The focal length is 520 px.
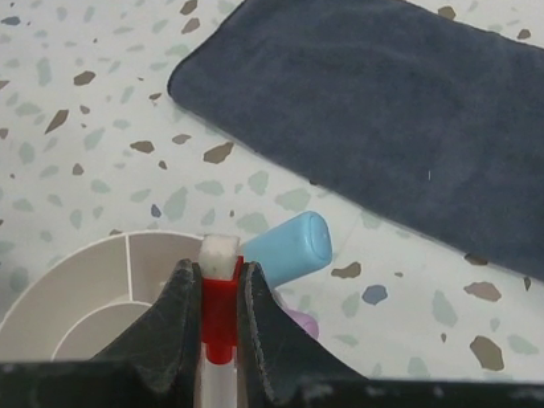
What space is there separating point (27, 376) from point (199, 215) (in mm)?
329

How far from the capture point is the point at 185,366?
0.088 meters

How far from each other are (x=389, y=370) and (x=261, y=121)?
18.8cm

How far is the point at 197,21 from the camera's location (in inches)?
17.50

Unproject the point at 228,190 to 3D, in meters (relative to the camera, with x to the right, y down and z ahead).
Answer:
(-0.031, -0.010, 0.368)

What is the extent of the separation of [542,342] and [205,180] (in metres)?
0.233

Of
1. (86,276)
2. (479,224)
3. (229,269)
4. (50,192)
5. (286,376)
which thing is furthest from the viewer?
(50,192)

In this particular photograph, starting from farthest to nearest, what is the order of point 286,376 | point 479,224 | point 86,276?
point 479,224
point 86,276
point 286,376

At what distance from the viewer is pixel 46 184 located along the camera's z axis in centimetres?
37.6

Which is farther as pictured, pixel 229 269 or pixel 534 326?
pixel 534 326

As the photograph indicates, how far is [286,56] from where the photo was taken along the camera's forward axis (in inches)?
15.99

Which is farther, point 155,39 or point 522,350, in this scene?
point 155,39

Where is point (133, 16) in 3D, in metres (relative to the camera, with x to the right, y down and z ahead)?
(-0.123, -0.165, 0.451)

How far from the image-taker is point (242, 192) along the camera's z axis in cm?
36.7

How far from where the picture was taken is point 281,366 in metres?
0.078

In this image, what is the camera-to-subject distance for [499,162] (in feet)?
1.172

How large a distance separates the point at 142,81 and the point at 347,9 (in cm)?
17.5

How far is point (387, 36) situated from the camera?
0.411 metres

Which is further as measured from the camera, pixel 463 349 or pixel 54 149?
pixel 54 149

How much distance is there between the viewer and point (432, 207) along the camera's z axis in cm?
34.5

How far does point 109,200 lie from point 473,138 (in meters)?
0.257

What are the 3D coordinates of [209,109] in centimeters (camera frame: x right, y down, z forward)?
(-4.7, -7.0, 38.4)

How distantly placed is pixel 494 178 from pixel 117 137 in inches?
10.57
